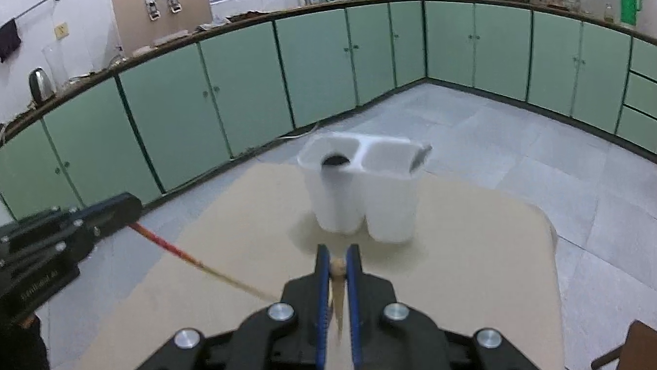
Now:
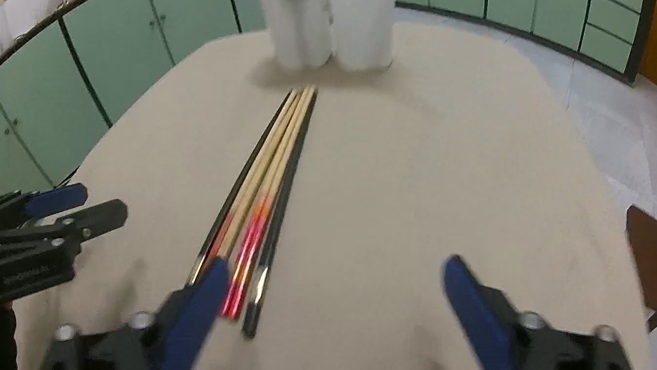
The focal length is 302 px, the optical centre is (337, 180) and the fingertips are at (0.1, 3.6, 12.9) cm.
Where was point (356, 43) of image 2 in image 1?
[383, 225]
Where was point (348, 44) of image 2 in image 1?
[376, 224]
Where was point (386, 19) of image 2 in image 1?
[408, 210]
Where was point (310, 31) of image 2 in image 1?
[346, 210]
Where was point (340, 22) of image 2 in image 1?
[371, 209]
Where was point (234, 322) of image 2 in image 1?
out of view
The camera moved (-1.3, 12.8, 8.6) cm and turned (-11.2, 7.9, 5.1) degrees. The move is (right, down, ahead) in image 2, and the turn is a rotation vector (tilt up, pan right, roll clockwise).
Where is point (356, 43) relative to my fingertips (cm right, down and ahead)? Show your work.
In image 1: (383, 225)
Lens distortion: too large to triangulate
Estimated depth ≈ 30.5 cm
Right of the camera ≈ 2.1 cm
Down from the camera ≈ -14.9 cm
From the fingertips = (right, down, depth) - fingertips = (2.1, -14.9, 30.5) - (0.1, 3.6, 12.9) = (2.0, -18.5, 17.6) cm
If I closed now, would that point be between the fingertips? no
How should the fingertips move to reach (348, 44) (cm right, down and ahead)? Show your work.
In image 1: (376, 224)
Lens distortion: too large to triangulate
Estimated depth ≈ 30.9 cm
Right of the camera ≈ 1.2 cm
Down from the camera ≈ -15.1 cm
From the fingertips = (right, down, depth) - fingertips = (1.2, -15.1, 30.9) - (0.1, 3.6, 12.9) = (1.1, -18.7, 18.0) cm
If I closed now, would that point be between the fingertips? no
